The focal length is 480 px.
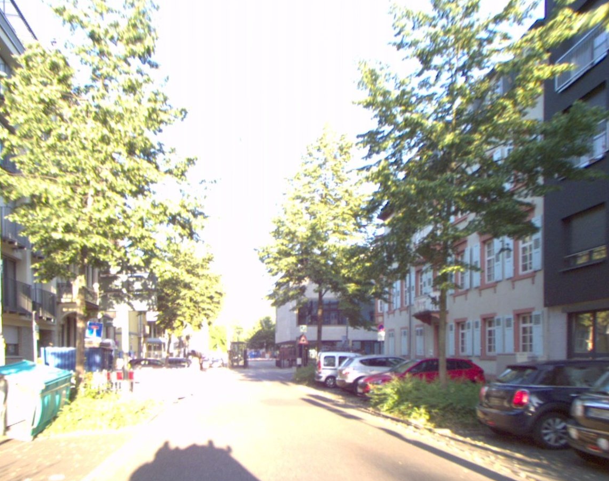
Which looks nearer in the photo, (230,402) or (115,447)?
(115,447)

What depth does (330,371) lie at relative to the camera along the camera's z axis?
2286 centimetres

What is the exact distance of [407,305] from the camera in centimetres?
3094

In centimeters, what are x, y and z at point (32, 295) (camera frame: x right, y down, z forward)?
(-1250, 239, 2100)

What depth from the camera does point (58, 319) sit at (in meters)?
24.0

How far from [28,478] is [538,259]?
58.2 feet

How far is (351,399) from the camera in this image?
1764cm

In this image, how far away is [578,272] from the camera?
53.3ft

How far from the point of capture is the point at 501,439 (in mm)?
8965

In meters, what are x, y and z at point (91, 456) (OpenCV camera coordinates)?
(-3.65, 3.59, 7.31)

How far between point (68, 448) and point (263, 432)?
3999 millimetres

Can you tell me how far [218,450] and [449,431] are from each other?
5006mm

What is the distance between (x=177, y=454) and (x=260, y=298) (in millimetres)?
18778

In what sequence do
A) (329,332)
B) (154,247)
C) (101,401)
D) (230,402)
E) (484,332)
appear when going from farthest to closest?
(329,332), (484,332), (230,402), (101,401), (154,247)

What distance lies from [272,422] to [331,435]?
2206mm

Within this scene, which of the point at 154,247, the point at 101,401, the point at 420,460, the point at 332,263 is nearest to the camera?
the point at 420,460

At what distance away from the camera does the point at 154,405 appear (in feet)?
42.4

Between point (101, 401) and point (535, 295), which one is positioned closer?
point (101, 401)

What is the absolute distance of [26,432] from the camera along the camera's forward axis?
25.9ft

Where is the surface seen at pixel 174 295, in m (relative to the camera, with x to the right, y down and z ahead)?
(-7.71, 3.14, 27.61)

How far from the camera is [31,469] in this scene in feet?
20.9

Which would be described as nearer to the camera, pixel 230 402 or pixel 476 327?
pixel 230 402

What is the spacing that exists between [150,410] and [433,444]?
754 cm
